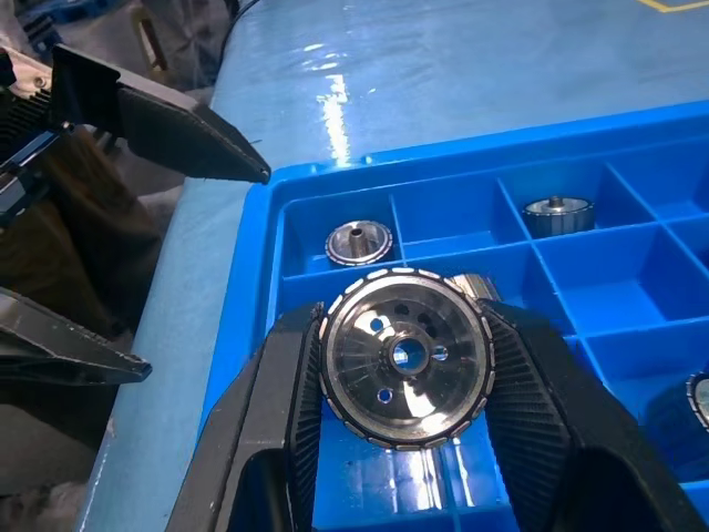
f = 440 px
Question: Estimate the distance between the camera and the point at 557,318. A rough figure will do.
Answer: 167 millimetres.

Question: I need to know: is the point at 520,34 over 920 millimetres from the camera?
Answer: No.

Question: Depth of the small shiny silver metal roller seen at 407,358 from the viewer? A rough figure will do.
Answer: 87 millimetres.

